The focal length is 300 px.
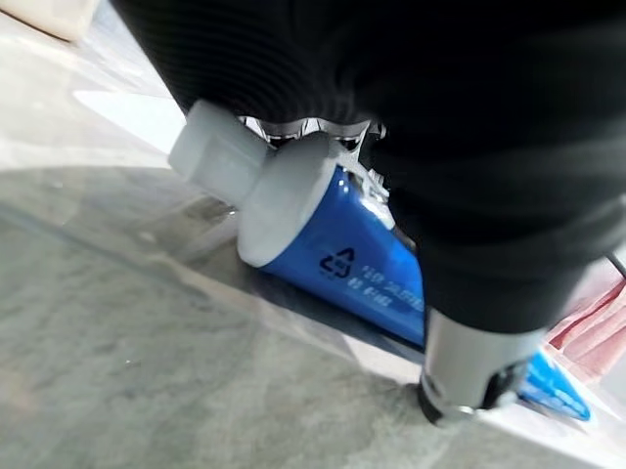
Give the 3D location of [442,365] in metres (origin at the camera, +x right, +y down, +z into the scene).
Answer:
(0.040, 0.036, 0.097)

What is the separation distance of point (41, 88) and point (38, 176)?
0.223ft

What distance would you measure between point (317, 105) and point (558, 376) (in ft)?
0.715

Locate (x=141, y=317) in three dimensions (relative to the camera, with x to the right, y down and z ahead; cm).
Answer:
(-4.8, 1.7, 8.3)

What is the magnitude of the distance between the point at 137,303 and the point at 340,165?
7.4 centimetres

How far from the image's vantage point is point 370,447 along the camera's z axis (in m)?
0.091

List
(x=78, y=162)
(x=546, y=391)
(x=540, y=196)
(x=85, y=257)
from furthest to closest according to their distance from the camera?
(x=546, y=391) > (x=78, y=162) > (x=85, y=257) > (x=540, y=196)

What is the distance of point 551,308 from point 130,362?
0.100 metres

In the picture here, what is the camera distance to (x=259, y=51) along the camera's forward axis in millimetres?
68

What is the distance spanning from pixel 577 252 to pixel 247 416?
0.264 ft

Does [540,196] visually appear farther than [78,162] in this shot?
No

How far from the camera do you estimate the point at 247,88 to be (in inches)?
3.24

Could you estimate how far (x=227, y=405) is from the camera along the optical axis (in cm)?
7.3

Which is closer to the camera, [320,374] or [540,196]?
[540,196]

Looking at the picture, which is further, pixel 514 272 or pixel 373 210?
pixel 373 210

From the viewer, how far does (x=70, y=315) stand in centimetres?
7.0

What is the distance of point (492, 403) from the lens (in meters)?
0.098

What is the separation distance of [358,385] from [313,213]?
65mm

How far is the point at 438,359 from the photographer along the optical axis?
0.096m

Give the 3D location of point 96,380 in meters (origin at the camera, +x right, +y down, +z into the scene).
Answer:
(-0.044, 0.025, 0.061)

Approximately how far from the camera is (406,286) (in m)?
0.123

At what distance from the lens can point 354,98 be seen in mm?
66

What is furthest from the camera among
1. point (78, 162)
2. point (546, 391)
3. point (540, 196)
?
point (546, 391)
